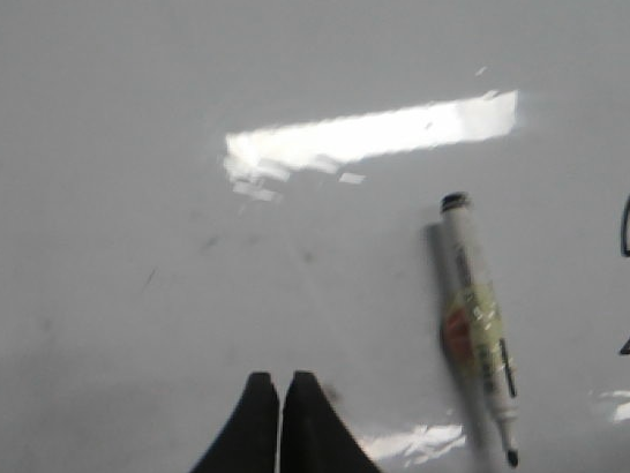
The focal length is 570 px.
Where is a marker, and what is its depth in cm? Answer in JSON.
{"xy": [477, 308], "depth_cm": 27.8}
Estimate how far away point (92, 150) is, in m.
0.308
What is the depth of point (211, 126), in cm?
31.9
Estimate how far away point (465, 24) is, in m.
0.358
